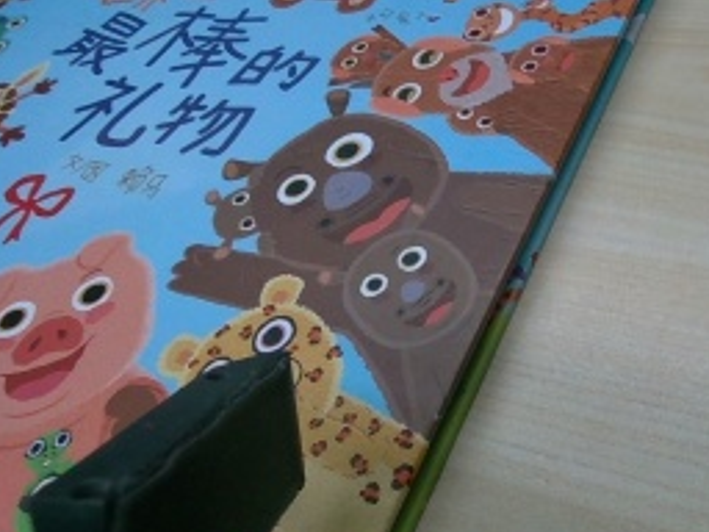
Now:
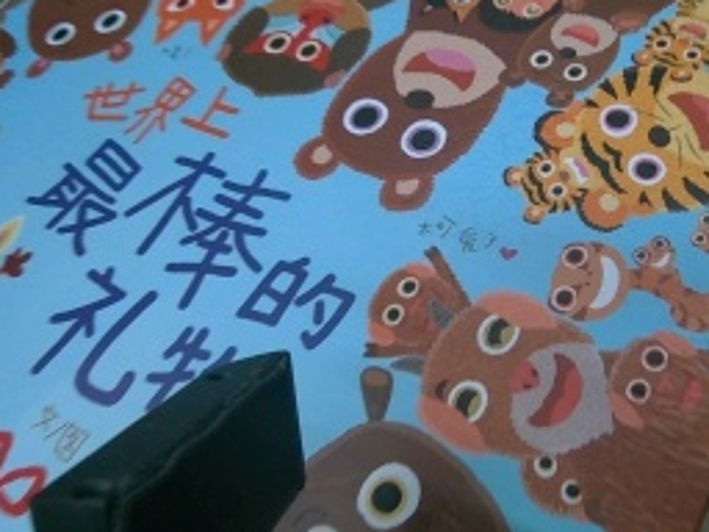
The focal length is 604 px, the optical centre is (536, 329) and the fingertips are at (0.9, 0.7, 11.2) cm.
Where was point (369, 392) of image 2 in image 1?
[332, 102]
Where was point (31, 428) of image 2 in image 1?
[61, 169]
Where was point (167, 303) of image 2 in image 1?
[171, 87]
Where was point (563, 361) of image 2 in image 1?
[475, 62]
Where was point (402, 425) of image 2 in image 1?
[358, 114]
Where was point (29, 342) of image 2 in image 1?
[57, 125]
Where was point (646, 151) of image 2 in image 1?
out of view
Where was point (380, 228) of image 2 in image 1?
[337, 23]
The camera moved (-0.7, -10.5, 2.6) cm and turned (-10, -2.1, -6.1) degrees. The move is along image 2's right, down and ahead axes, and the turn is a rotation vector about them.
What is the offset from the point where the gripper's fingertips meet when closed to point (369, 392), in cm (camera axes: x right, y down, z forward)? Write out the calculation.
Match in image 1: (332, 102)
Lens distortion: small
Corrected for the turn = (332, 102) rotated by (10, 2.1, 6.1) degrees = (372, -46)
Parallax in y = -46 - 392 = -438 px
Pixels from centre = -46 - 329 = -375 px
Depth = (focal length * move down - pixels from centre * move ahead) / parallax = (604 * (-10.5) - (-375) * 2.6) / (-438) = (-6342 - (-975)) / (-438) = -5367 / (-438) = 12.3 cm
Right of the camera = (x - centre x) * depth / focal length = (369 - 536) * 12.3 / 604 = -3.4 cm
Down from the camera = (y - centre y) * depth / focal length = (392 - 329) * 12.3 / 604 = 1.3 cm
Offset = (right, down, depth) - fingertips = (-3.4, 1.3, 12.3) - (0.9, 0.7, 11.2) = (-4.3, 0.6, 1.1) cm
Would closing now pinch that exact spot? maybe
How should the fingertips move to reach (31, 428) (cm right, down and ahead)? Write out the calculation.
Match in image 1: (61, 169)
Lens distortion: small
Corrected for the turn = (61, 169) rotated by (10, 2.1, 6.1) degrees = (90, 4)
Parallax in y = 4 - 428 = -424 px
Pixels from centre = 4 - 329 = -325 px
Depth = (focal length * move down - pixels from centre * move ahead) / parallax = (604 * (-10.5) - (-325) * 2.6) / (-424) = (-6342 - (-845)) / (-424) = -5497 / (-424) = 13.0 cm
Right of the camera = (x - centre x) * depth / focal length = (31 - 536) * 13.0 / 604 = -10.9 cm
Down from the camera = (y - centre y) * depth / focal length = (428 - 329) * 13.0 / 604 = 2.1 cm
Offset = (right, down, depth) - fingertips = (-10.9, 2.1, 13.0) - (0.9, 0.7, 11.2) = (-11.8, 1.4, 1.8) cm
Would closing now pinch that exact spot? no
